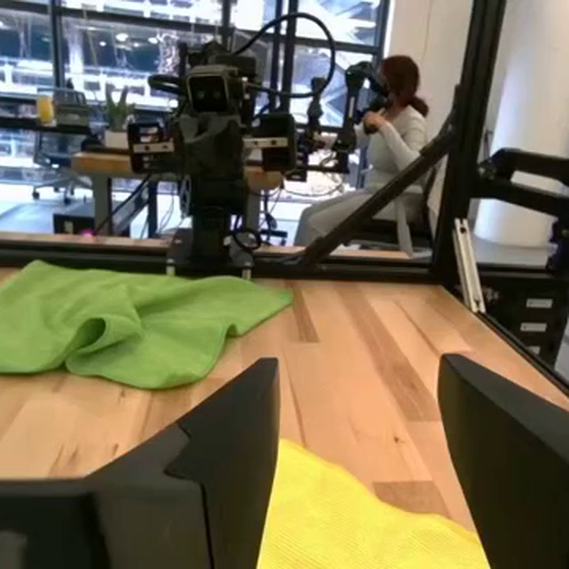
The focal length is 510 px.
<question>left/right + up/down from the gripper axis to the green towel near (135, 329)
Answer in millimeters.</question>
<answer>left by 178 mm and down by 146 mm</answer>
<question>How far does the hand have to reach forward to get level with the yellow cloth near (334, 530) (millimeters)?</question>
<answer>145 mm</answer>
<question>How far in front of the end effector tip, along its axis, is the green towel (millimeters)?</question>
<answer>348 mm</answer>
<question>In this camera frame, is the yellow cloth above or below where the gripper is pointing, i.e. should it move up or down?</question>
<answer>down</answer>
